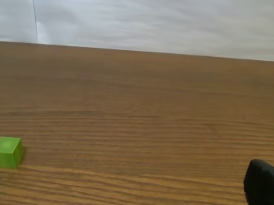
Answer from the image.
I'm aiming for the green cube near [7, 151]: left or right from here? Answer in a sentence.
Answer: The lateral correction needed for the green cube near [7, 151] is to the left.
How much reach is still needed along the approach axis to get level with the green cube near [7, 151]? Give it in cm. Answer in a sentence.
Answer: The forward offset of the green cube near [7, 151] from the gripper's fingertips along the gripper's pointing direction is 15.8 cm.
